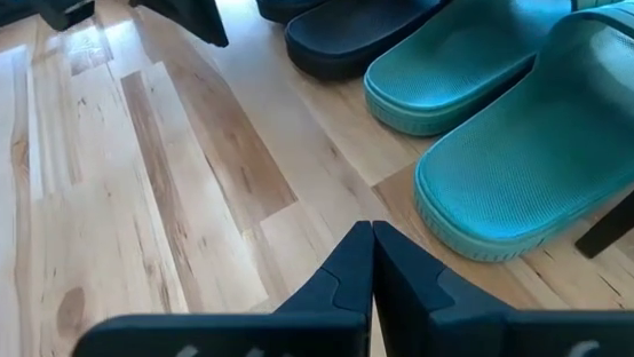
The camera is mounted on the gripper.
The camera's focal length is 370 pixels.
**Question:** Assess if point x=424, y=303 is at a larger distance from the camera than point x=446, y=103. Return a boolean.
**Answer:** False

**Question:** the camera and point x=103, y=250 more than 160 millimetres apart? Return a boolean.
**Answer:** True

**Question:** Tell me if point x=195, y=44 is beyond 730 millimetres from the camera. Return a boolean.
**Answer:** False

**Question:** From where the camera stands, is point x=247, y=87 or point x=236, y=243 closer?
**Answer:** point x=236, y=243

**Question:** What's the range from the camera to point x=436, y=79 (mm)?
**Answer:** 257

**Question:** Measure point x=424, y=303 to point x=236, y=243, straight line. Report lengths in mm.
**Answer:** 192

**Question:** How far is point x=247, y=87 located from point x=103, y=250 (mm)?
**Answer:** 168

